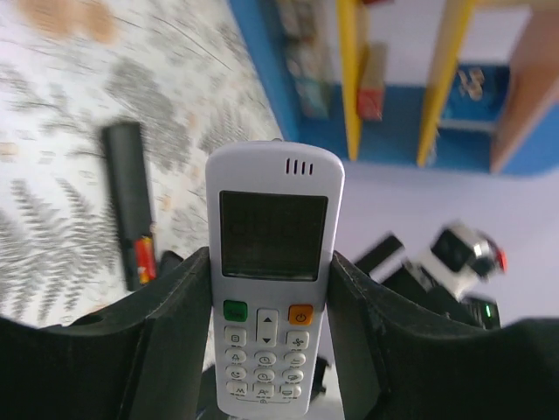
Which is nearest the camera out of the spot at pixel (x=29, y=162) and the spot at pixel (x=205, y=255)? spot at pixel (x=205, y=255)
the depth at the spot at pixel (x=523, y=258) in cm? 78.3
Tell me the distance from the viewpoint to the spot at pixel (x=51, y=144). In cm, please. 22.3
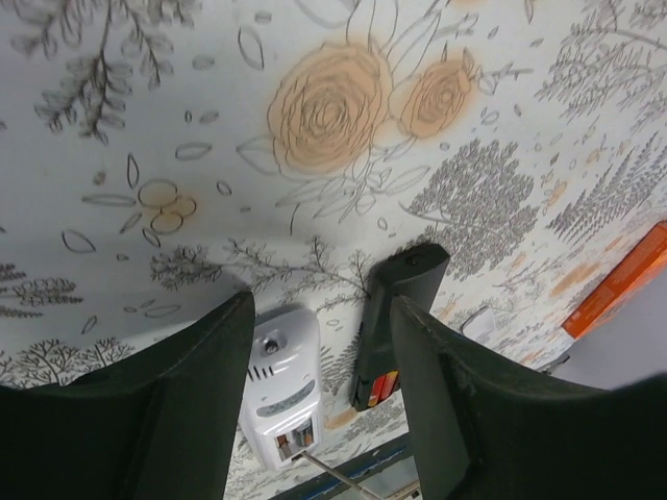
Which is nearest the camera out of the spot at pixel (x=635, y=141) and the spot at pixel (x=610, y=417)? spot at pixel (x=610, y=417)
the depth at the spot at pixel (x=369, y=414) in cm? 33.7
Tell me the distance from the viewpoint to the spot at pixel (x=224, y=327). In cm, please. 10.8
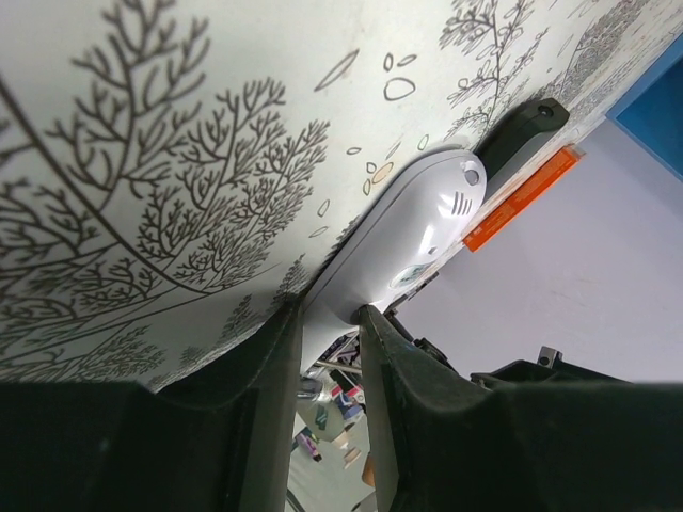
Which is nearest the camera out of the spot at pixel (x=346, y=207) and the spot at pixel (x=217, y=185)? spot at pixel (x=217, y=185)
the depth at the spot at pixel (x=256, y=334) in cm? 10.7
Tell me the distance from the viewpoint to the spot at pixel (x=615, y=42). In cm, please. 17.7
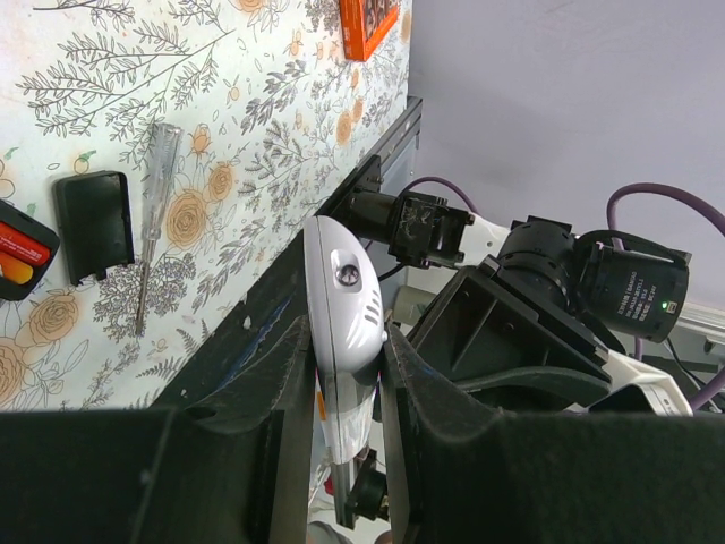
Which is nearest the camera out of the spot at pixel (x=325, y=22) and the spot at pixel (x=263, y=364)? spot at pixel (x=263, y=364)
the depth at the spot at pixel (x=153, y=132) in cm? 26.2
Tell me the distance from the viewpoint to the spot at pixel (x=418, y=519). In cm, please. 7.0
